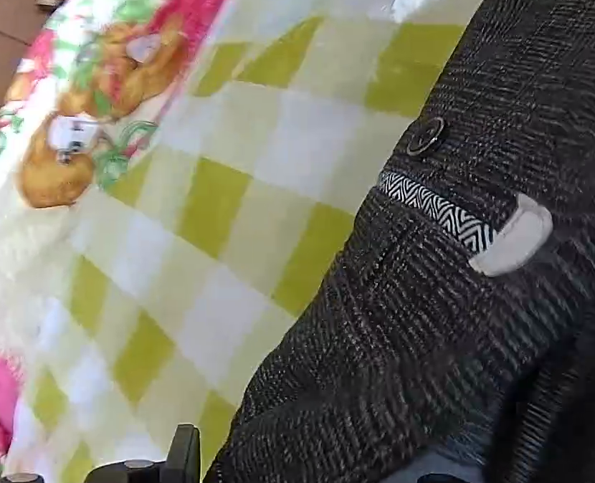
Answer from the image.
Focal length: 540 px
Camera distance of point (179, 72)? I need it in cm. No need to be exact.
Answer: Approximately 49 centimetres.
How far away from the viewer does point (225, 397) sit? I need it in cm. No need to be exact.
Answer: I'd say 26 centimetres.
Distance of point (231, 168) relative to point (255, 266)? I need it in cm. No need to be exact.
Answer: I get 7 centimetres.
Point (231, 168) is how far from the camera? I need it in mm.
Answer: Its depth is about 324 millimetres.
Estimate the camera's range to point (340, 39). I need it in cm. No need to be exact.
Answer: Maybe 29 centimetres.
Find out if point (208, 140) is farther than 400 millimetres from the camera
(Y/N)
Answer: N
